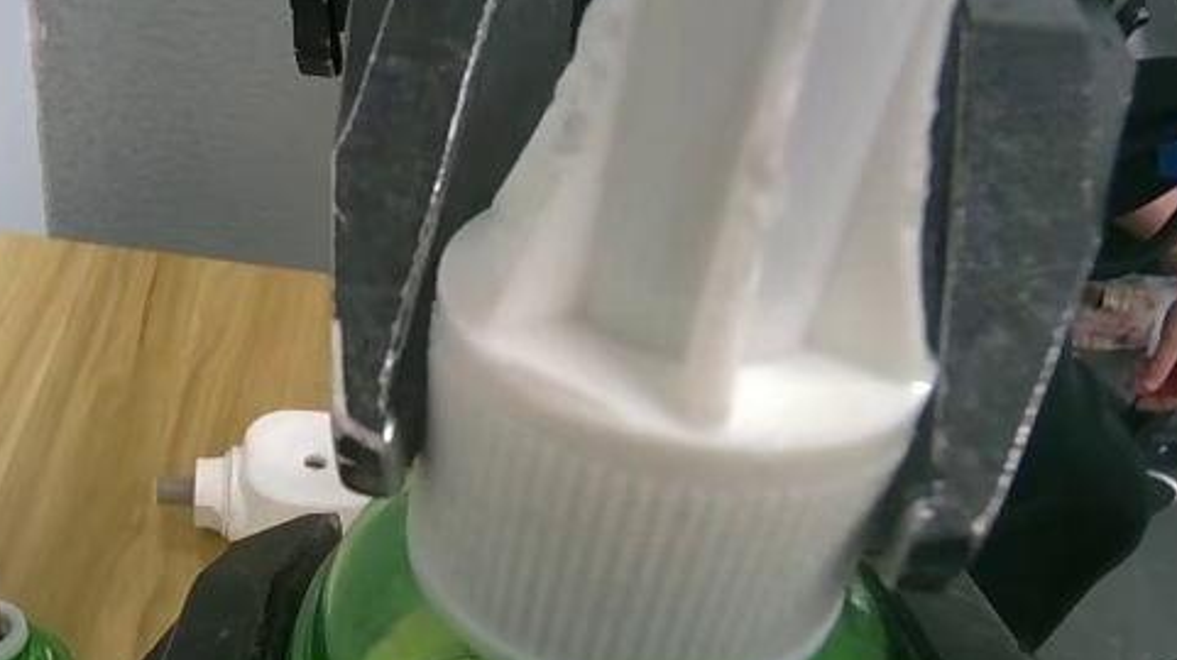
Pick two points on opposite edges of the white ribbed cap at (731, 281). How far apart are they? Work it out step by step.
Actual size ≈ 2.8 cm
Edges: (448, 247), (919, 305)
Size in pixels = √((919 - 448)² + (305 - 247)²) = 475 px
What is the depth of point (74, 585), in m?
0.34
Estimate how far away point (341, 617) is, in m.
0.07
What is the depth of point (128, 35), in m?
0.60
